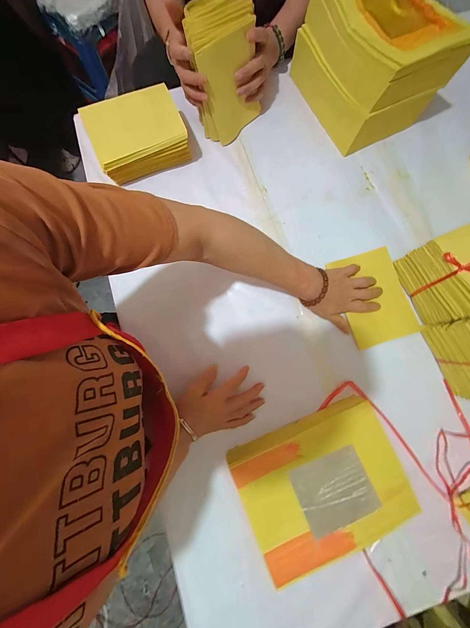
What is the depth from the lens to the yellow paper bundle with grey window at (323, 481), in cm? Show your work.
Edge pixels: (250, 525), (398, 458)
Actual size parallel to the image plane ~ 23.9 cm
Size in the image = sqrt((398 - 250)**2 + (525 - 458)**2) = 162 px
Focal length ~ 270 px
Depth = focal length * actual size / size in the image = 270 * 23.9 / 162 = 39.8 cm
